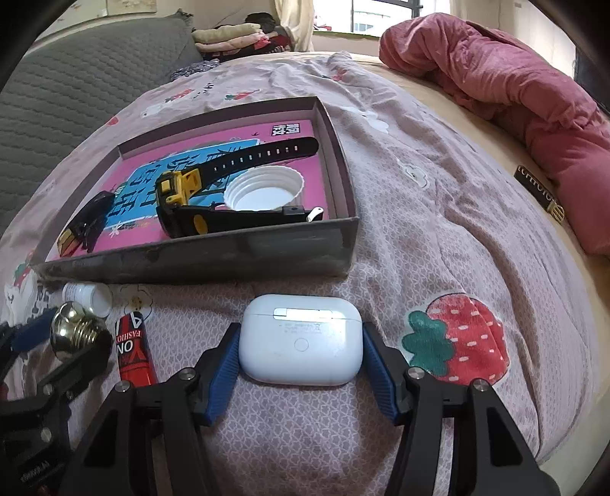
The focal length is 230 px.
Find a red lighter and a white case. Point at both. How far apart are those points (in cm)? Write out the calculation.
Red lighter: at (136, 369), depth ~ 9.0 cm
White case: at (293, 340), depth ~ 9.7 cm
Gap across the image ~ 8.5 cm
Depth gap = 9.7 - 9.0 = 0.7 cm
Distance = sqrt(gap across the image**2 + depth gap**2) = sqrt(8.5**2 + 0.7**2) = 8.5 cm
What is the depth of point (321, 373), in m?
0.09
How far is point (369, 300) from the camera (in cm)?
11.2
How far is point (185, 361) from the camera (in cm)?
10.5
